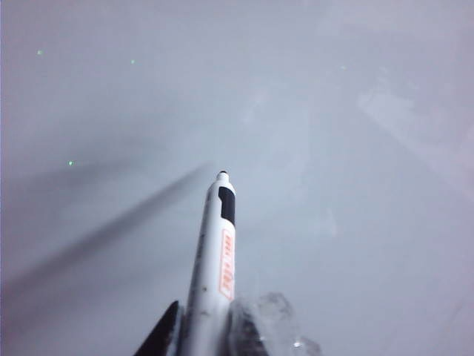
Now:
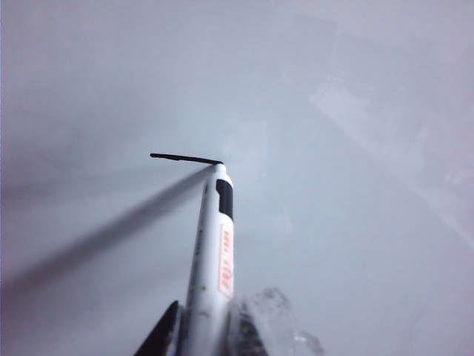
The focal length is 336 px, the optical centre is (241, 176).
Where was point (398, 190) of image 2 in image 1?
[441, 199]
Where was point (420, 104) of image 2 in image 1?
[457, 127]
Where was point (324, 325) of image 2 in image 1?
[374, 317]
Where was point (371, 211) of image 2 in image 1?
[416, 217]
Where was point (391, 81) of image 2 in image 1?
[430, 108]
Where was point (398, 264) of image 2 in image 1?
[443, 264]
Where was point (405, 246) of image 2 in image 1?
[449, 248]
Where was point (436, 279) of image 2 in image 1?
out of view
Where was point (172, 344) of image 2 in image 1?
on the gripper
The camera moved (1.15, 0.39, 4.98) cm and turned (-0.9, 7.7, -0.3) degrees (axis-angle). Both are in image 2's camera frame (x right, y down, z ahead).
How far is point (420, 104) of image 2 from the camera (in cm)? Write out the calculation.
In image 1: (457, 127)
Lens distortion: small
With the camera's turn undone = (457, 127) rotated by (0.9, -7.7, 0.3) degrees = (399, 126)
Parallax in y = 126 − 104 = 22 px
Pixels from centre = 126 − 176 = -50 px
Depth = (focal length × move down − pixels from centre × move ahead) ÷ parallax = (336 × 0.39 − (-50) × 4.98) ÷ 22 = (131.04 − (-249)) ÷ 22 = 380.04 ÷ 22 = 17.3 cm
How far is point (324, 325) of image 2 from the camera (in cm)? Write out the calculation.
In image 1: (374, 317)
Lens distortion: small
With the camera's turn undone = (374, 317) rotated by (0.9, -7.7, 0.3) degrees = (323, 306)
Parallax in y = 306 − 325 = -19 px
Pixels from centre = 306 − 176 = 130 px
Depth = (focal length × move down − pixels from centre × move ahead) ÷ parallax = (336 × 0.39 − 130 × 4.98) ÷ (-19) = (131.04 − 647.4) ÷ (-19) = -516.36 ÷ (-19) = 27.2 cm
